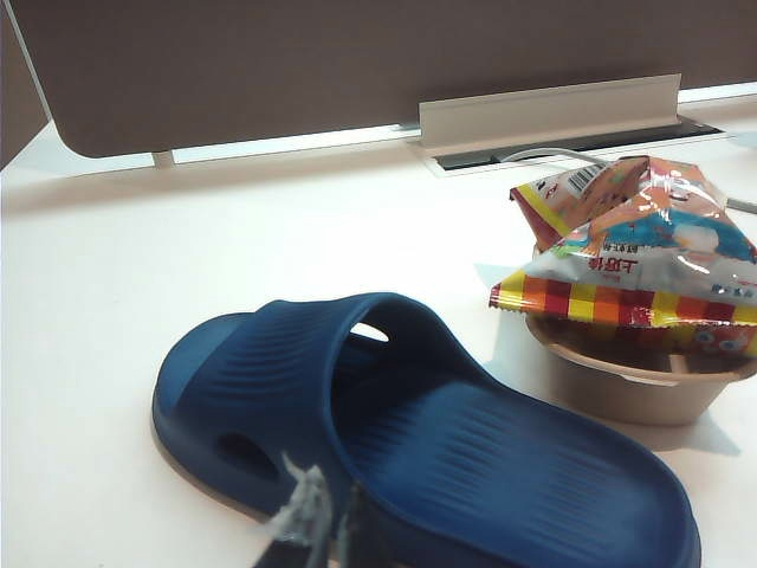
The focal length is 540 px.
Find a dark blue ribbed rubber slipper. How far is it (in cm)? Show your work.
Pixel: (414, 439)
Edge pixels: (155, 430), (612, 430)
Apparent size = 612 - 155 = 457 px
Real size ~ 22.6 cm
Depth = focal length * real size / apparent size = 540 * 22.6 / 457 = 26.7 cm
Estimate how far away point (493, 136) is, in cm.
70.6
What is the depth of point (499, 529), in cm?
21.1
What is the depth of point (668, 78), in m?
0.725
